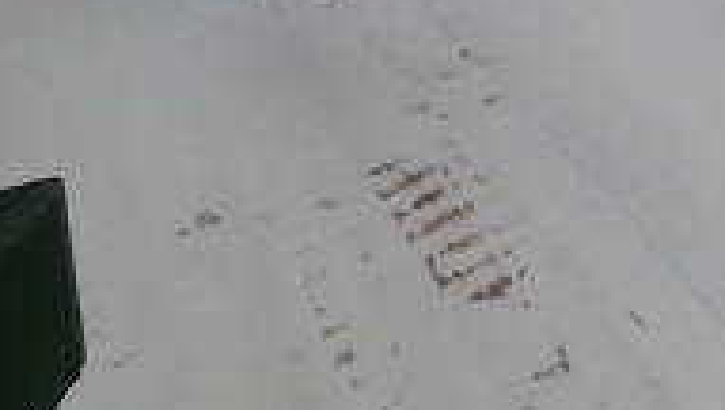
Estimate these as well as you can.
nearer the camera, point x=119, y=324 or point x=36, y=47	point x=119, y=324
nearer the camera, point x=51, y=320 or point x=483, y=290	point x=51, y=320
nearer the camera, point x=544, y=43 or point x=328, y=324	point x=328, y=324
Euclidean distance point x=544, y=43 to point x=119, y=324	215 mm
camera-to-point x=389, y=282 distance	278 mm
